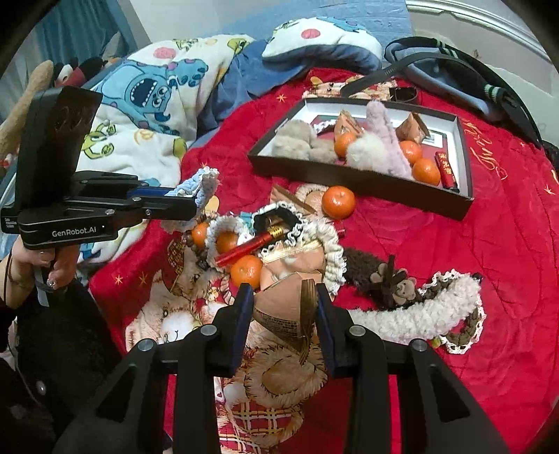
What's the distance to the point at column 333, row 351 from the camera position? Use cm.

About 6.7 cm.

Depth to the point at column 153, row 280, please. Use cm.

About 27.3 cm.

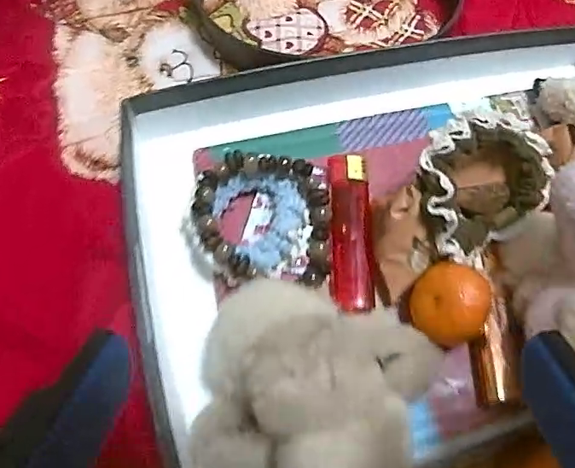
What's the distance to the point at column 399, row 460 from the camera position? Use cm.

About 17.7 cm.

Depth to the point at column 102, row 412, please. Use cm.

About 10.1 cm.

